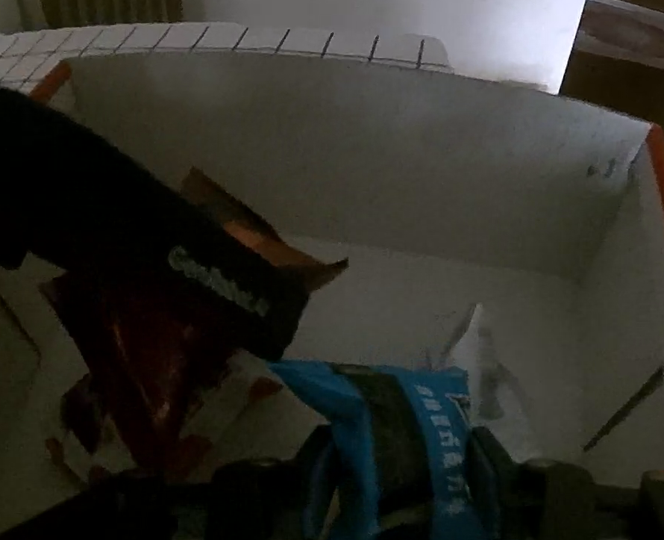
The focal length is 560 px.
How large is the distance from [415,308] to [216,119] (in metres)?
0.13

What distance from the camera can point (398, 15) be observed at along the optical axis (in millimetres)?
1060

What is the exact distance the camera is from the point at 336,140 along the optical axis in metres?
0.25

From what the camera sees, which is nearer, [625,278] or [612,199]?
[625,278]

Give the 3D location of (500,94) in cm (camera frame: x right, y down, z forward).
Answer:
(6.8, -7.3, 21.3)

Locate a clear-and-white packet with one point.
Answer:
(476, 353)

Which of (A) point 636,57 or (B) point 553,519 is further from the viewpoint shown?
(A) point 636,57

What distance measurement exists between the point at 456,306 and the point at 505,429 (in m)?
0.08

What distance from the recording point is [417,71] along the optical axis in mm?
216

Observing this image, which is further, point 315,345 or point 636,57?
point 636,57

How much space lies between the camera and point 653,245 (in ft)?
0.59

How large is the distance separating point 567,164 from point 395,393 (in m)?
0.15

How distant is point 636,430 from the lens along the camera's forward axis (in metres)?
0.17

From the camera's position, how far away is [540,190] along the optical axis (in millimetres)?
241

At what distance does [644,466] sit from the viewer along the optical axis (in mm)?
153

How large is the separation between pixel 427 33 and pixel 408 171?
953 mm

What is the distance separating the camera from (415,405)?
130mm

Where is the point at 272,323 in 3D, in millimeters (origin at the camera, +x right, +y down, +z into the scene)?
(-13, 12, 120)
